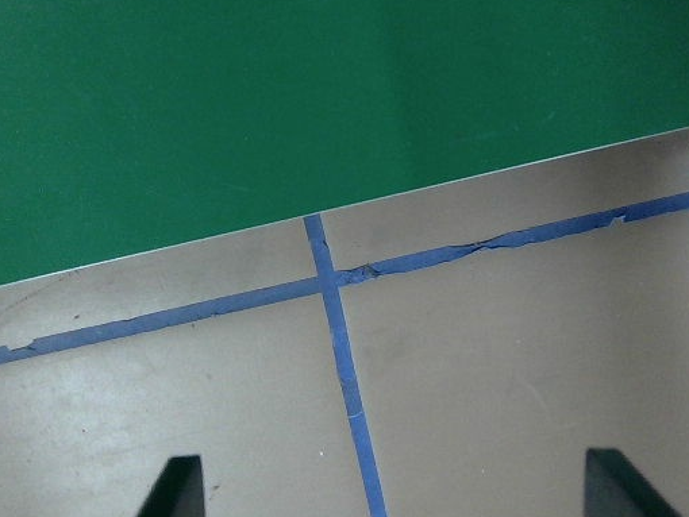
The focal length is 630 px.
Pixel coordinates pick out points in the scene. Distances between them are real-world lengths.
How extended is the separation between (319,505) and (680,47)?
0.32m

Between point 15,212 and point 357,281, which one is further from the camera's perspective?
point 357,281

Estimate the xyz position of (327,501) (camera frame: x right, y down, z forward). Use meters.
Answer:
(-0.010, 0.150, 0.393)

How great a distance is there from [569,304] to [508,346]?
4.5 centimetres

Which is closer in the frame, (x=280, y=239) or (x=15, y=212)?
(x=15, y=212)

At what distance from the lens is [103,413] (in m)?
0.38

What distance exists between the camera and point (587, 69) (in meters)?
0.29

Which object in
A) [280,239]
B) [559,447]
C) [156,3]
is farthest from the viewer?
[559,447]

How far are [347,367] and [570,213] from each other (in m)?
0.16

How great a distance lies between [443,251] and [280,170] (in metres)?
0.13

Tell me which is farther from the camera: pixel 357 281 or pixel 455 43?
pixel 357 281

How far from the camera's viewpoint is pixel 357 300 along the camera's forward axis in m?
0.38

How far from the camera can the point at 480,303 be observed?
380 millimetres

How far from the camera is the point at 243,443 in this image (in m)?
0.39

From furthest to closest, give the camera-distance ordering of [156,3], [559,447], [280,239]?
[559,447]
[280,239]
[156,3]

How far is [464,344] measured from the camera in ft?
1.26

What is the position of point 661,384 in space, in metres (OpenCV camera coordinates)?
(0.198, 0.079, 0.395)

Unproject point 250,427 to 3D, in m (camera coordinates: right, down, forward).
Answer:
(-0.057, 0.102, 0.383)

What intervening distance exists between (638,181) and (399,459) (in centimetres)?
22.2

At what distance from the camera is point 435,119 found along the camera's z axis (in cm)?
29.3

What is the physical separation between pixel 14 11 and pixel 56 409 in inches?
8.82

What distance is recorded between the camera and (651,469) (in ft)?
1.32

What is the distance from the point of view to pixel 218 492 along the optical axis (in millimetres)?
388
